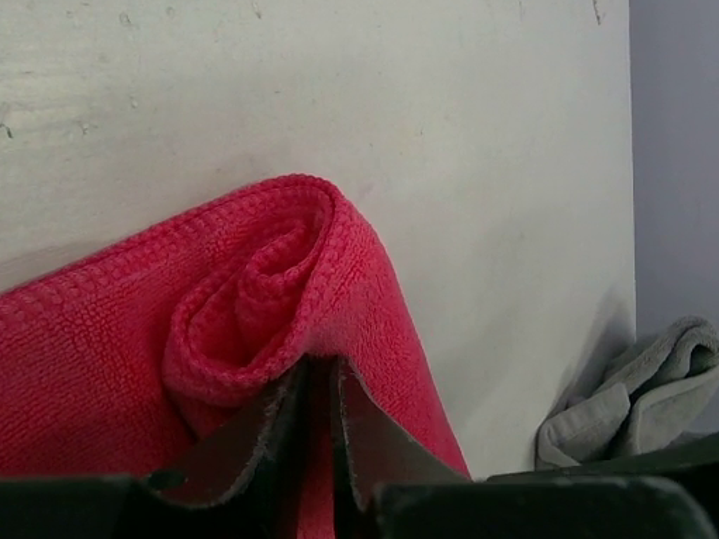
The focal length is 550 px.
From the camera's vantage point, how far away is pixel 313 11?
18.1cm

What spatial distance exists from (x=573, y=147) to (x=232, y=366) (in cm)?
32.0

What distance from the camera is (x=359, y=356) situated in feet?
0.475

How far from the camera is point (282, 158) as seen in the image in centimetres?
17.5

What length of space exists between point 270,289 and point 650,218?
51.9cm

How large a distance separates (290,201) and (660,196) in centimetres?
49.5

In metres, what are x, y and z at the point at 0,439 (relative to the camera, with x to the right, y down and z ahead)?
(-0.075, 0.035, 0.112)

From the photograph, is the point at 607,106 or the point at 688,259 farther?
the point at 688,259

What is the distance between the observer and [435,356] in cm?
25.4

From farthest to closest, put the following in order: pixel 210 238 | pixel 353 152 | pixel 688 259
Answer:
pixel 688 259, pixel 353 152, pixel 210 238

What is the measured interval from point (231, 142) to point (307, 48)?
0.152 ft

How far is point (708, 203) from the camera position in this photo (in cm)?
51.6

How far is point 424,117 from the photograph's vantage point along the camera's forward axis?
0.770 ft

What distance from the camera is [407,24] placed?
22.2cm

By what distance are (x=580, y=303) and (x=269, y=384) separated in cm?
34.1

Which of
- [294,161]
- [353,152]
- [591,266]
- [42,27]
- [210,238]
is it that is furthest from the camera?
[591,266]

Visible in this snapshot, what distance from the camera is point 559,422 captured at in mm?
365

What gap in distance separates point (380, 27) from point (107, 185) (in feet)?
0.413

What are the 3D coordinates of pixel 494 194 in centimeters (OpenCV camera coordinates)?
(7.1, -3.9, 29.0)

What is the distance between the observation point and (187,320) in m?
0.138

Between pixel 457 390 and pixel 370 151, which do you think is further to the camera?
pixel 457 390

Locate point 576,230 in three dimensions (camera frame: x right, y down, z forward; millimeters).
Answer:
(154, -28, 393)

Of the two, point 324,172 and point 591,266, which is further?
point 591,266
